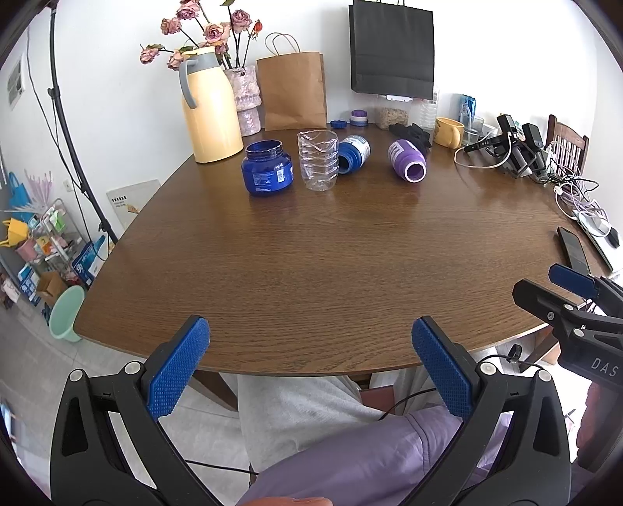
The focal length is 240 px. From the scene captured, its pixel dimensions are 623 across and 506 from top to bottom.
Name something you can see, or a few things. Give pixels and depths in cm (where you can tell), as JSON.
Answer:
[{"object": "yellow mug", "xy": [448, 132], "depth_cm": 54.1}, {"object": "blue bottle", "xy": [352, 154], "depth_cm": 41.0}, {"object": "blue jar", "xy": [267, 168], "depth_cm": 36.0}, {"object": "brown table", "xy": [312, 265], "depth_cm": 28.5}, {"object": "clear plastic cup", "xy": [317, 160]}, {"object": "yellow thermos", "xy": [210, 105], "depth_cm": 43.7}]

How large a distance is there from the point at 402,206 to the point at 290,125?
50.5 cm

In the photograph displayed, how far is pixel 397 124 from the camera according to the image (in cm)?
64.3

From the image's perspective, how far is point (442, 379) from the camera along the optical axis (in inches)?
2.79

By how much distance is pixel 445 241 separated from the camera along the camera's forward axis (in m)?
0.302

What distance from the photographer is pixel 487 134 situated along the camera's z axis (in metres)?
0.577

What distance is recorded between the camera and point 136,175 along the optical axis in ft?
2.788

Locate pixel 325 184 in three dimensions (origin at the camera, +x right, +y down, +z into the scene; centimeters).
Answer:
(2.8, -10.8, 38.9)

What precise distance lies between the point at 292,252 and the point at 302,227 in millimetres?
50

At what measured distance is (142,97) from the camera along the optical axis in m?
0.620

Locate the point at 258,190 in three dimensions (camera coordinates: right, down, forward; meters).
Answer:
(-0.082, -0.097, 0.378)

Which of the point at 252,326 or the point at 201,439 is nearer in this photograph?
the point at 252,326

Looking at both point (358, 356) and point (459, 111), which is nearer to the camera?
point (358, 356)

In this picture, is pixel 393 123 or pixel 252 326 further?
pixel 393 123

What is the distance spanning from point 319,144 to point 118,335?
0.391 m

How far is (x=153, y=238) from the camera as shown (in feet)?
1.121

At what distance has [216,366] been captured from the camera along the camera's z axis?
19.4 centimetres

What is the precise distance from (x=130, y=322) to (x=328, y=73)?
32.51 inches
